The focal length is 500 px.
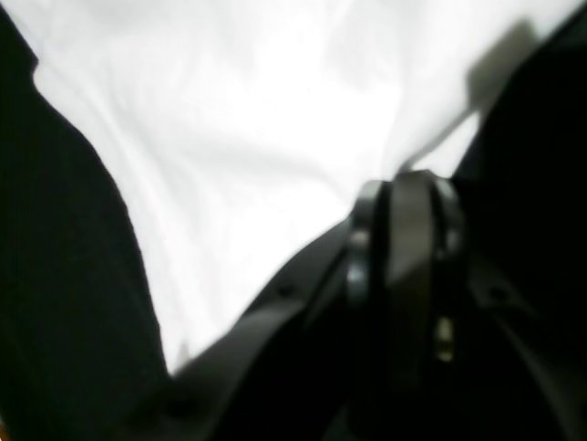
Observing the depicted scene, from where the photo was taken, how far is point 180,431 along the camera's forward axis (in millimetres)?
63

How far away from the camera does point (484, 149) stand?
4.42 inches

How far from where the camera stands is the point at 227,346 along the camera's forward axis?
7.7 centimetres

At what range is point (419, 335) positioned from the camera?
0.089 meters

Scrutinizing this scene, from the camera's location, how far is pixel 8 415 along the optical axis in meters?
0.366

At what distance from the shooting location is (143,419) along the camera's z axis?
66 mm
